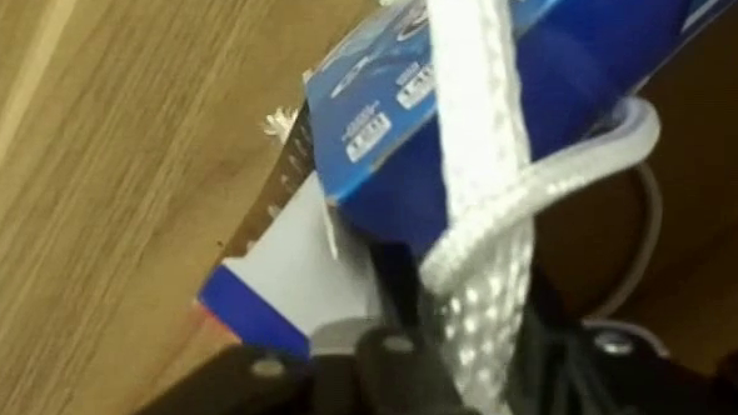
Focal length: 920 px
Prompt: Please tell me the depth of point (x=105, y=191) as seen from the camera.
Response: 40 cm.

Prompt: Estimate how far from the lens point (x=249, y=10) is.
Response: 38 cm.

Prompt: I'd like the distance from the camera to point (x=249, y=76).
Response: 39 cm.

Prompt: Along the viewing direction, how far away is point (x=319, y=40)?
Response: 39 cm.

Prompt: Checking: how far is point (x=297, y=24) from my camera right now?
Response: 39 cm.

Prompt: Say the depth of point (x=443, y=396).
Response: 11 cm.

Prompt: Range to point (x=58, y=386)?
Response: 42 cm.

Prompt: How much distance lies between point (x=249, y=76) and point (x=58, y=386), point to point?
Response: 17 cm.

